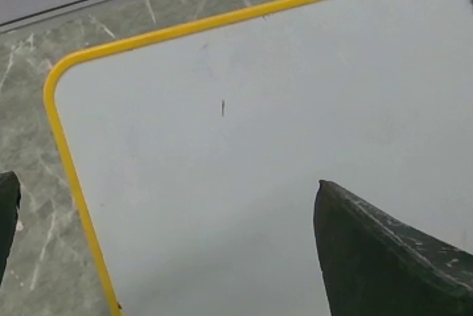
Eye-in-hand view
Question: From the wrist camera, does the whiteboard at (201, 131) show up left or right of the gripper?
Answer: Right.

Question: Robot self-check: advance 0.056 metres in gripper direction; still short of the whiteboard at (201, 131)? Reply YES or NO.
Answer: YES.

